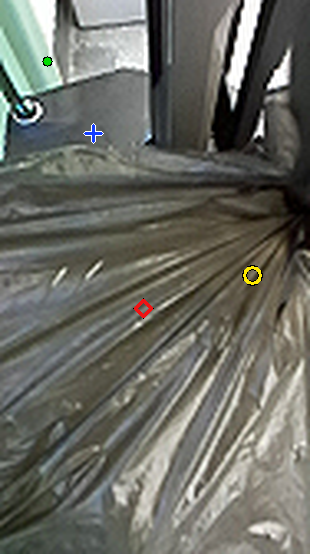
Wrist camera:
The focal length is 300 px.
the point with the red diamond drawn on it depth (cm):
13.5
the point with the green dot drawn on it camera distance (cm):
83.6
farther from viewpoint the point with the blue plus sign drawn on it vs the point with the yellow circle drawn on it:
point with the blue plus sign drawn on it
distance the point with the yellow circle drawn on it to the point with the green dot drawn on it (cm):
98.8
